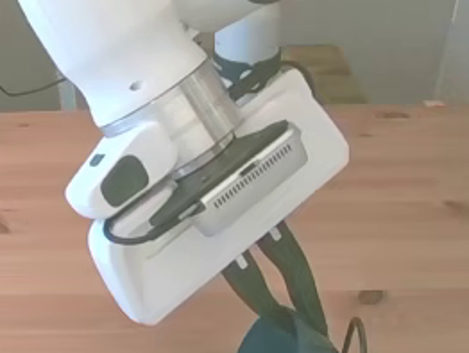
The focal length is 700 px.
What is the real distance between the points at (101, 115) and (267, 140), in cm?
12.0
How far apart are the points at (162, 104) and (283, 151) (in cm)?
10.6
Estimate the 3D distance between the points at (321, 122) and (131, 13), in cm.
16.4
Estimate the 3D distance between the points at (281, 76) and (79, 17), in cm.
16.2
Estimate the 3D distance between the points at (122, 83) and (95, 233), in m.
0.099
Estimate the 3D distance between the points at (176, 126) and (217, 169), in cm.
4.5
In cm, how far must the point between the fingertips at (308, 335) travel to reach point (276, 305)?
4.4
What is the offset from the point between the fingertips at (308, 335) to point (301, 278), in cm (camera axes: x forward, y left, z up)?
-1.6, 0.9, 4.5
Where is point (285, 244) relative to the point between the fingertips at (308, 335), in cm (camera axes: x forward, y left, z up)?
-2.0, 2.1, 7.0
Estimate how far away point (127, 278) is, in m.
0.450
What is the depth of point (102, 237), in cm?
44.2
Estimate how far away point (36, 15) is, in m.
0.436
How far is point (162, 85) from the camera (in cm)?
43.2
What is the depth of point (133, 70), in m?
0.432
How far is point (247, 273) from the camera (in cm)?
48.9
